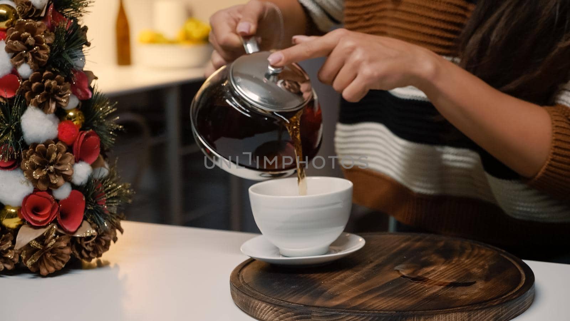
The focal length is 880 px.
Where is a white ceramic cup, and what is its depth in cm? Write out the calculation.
Position in the image: (301, 213)
Edges: (253, 215), (349, 210)
Apparent size = √((349 − 253)² + (215 − 210)²) = 96 px
Real size ≈ 9.9 cm
Distance from the camera = focal length × real size / apparent size = 880 × 9.9 / 96 = 90.8 cm
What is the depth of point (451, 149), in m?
1.256
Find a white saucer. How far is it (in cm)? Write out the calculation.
Position in the image: (276, 258)
Edges: (242, 252), (363, 245)
Apparent size = √((363 − 242)² + (252 − 245)²) = 121 px
Real size ≈ 13.2 cm
Distance from the camera = focal length × real size / apparent size = 880 × 13.2 / 121 = 96.0 cm
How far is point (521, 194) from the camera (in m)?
1.185
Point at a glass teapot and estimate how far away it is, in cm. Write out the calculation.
Position in the image: (256, 116)
Edges: (193, 100), (322, 135)
Apparent size = √((322 − 193)² + (135 − 100)²) = 134 px
Real size ≈ 14.5 cm
Distance from the camera = focal length × real size / apparent size = 880 × 14.5 / 134 = 95.2 cm
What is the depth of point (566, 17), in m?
1.119
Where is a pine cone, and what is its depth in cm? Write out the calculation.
Position in the image: (48, 164)
Edges: (20, 166), (74, 162)
Apparent size = √((74 − 20)² + (166 − 162)²) = 54 px
Real size ≈ 5.5 cm
Distance from the camera = focal length × real size / apparent size = 880 × 5.5 / 54 = 89.6 cm
